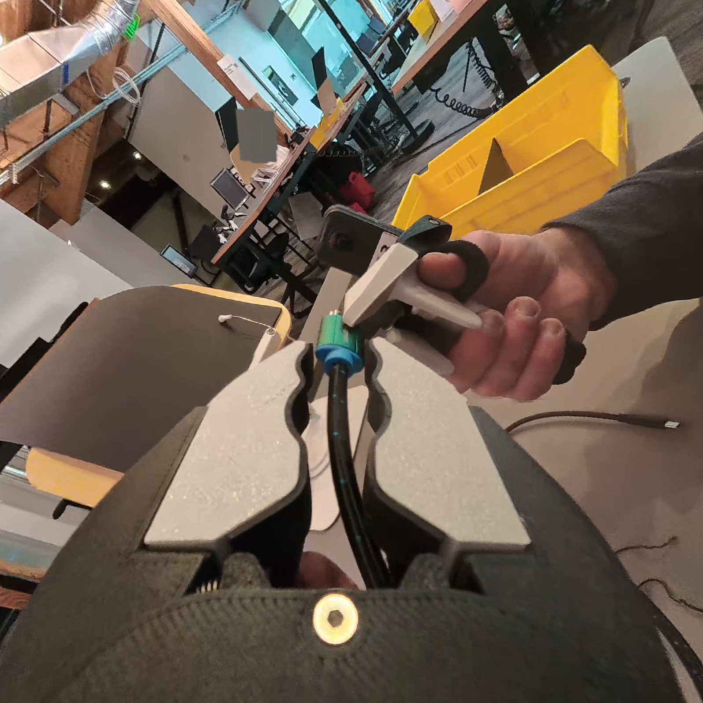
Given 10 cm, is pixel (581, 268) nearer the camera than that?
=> no
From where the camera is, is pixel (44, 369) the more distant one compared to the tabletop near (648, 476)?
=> yes
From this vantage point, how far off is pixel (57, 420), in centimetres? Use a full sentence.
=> The camera depth at pixel (57, 420) is 43.3 cm.
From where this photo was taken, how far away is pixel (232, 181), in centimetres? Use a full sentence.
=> Measured from the camera, pixel (232, 181) is 341.7 cm away.
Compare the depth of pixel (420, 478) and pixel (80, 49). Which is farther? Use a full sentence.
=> Of the two, pixel (420, 478) and pixel (80, 49), the farther is pixel (80, 49).
